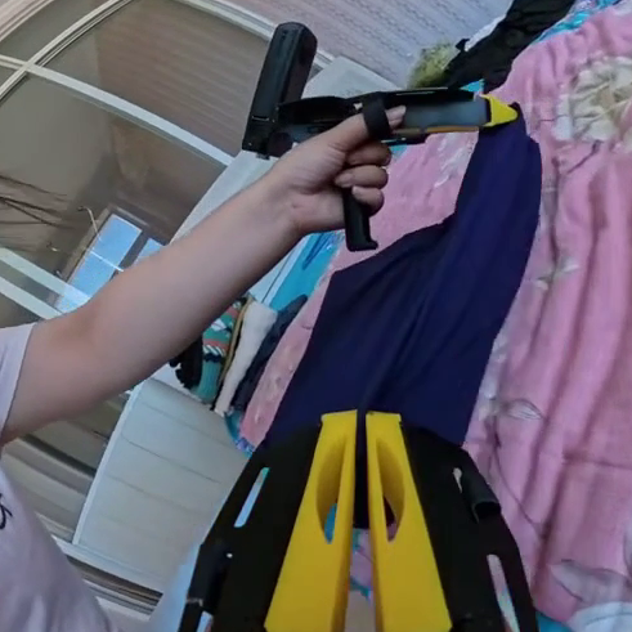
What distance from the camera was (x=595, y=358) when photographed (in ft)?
0.504

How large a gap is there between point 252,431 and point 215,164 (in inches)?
59.57

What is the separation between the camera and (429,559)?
5.8 cm

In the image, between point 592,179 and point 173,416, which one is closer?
point 592,179

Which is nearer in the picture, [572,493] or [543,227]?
[572,493]

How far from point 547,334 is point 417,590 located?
0.195 metres

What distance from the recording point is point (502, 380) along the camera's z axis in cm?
20.8

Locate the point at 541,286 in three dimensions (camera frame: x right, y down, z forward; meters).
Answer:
(0.155, -0.028, 0.225)

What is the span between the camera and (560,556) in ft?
0.366

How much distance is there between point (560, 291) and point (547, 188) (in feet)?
0.461

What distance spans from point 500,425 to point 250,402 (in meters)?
0.814

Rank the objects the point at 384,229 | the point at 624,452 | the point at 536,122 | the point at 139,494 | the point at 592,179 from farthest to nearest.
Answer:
the point at 139,494 > the point at 384,229 > the point at 536,122 > the point at 592,179 > the point at 624,452

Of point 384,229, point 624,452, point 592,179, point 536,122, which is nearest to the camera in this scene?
point 624,452

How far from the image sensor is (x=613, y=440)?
11.8cm

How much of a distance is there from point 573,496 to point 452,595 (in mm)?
119

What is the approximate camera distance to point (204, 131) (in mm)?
1942

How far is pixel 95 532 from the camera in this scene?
134.3cm

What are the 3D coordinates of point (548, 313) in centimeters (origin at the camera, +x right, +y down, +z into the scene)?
(14.8, -0.9, 20.5)

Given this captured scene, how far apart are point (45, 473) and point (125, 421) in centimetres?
161.7

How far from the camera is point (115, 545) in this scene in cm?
135.2

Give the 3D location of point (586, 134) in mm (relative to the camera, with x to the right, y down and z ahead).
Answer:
(253, -200, 282)

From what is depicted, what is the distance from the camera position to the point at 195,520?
1485 mm

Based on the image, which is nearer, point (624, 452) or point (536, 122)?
point (624, 452)
